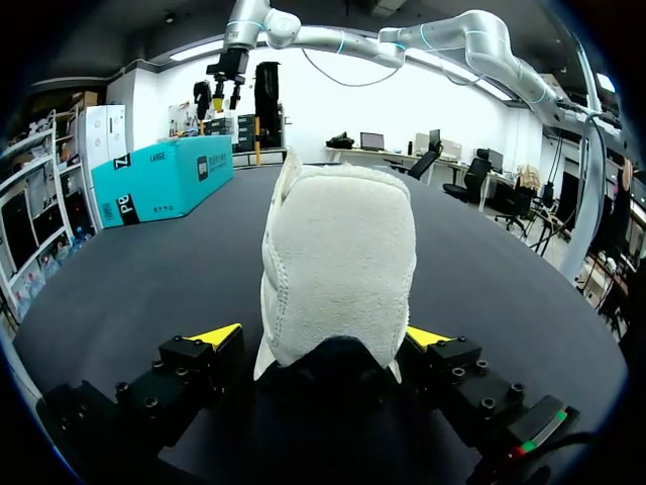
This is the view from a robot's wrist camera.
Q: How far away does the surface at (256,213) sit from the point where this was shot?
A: 0.36 metres
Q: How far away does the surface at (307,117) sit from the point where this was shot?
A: 2.64 metres
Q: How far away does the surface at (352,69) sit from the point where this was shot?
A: 2.33 metres
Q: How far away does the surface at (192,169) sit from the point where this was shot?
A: 0.37 metres
